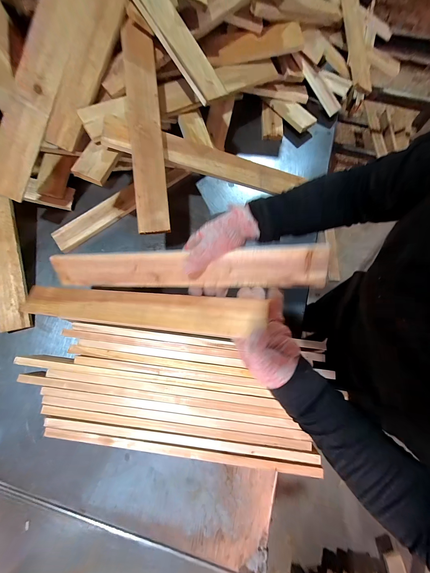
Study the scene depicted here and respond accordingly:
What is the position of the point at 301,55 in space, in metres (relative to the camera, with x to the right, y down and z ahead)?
(0.228, -0.612, 0.578)

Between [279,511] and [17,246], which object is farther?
[279,511]

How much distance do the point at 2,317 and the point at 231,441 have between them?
53.8cm

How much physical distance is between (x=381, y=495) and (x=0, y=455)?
626 millimetres

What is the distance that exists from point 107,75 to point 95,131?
0.464 ft

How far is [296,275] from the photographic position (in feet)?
1.084

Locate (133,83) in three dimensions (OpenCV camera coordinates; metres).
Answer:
(-0.159, -0.395, 0.427)

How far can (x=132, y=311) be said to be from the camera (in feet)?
1.251

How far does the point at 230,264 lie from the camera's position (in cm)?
33.9

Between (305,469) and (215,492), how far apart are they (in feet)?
0.573

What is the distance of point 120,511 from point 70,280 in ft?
1.447

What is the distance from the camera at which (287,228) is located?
13.94 inches

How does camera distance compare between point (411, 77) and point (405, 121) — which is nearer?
point (405, 121)

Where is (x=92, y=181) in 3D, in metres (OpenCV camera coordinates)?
(-0.239, -0.206, 0.427)

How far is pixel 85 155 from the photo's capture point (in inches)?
17.05

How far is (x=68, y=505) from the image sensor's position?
1.332 ft

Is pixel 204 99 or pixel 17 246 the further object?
pixel 17 246

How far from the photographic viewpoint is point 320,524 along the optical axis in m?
1.027

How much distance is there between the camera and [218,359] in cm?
42.1

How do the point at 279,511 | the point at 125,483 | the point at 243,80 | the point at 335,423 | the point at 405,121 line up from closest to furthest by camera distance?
1. the point at 335,423
2. the point at 125,483
3. the point at 243,80
4. the point at 279,511
5. the point at 405,121

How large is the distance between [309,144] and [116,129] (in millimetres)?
518

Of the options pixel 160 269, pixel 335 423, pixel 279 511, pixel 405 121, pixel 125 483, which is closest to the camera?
pixel 335 423

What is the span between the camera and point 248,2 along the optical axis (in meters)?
0.464
